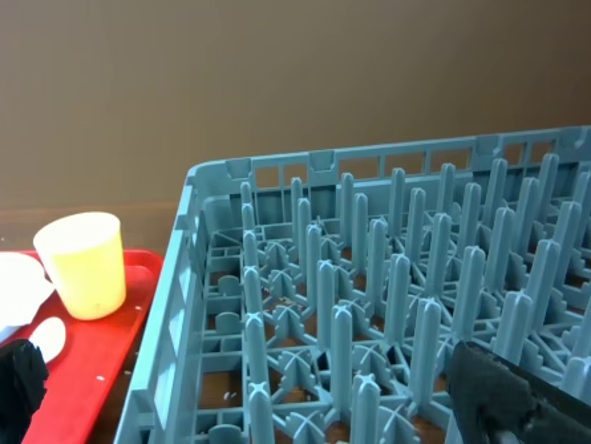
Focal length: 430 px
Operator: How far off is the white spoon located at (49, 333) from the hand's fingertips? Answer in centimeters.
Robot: 34.3 cm
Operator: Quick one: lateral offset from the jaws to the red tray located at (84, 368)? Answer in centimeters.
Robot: 13.2 cm left
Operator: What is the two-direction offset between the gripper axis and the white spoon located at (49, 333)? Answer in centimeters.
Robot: 17.4 cm left / 19.1 cm down
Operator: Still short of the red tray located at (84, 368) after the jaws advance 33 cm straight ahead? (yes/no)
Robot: no
